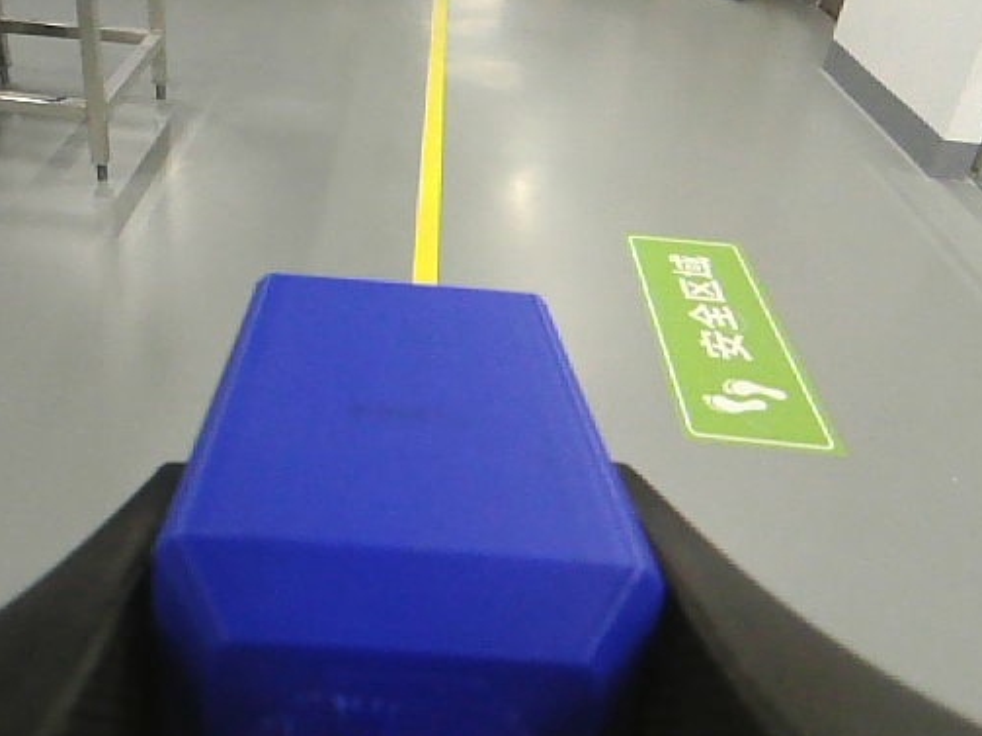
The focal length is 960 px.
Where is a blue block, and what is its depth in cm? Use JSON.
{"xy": [401, 444], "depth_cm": 10.6}
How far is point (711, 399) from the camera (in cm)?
182.9
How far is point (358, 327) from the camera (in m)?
0.14
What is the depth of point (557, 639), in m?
0.09
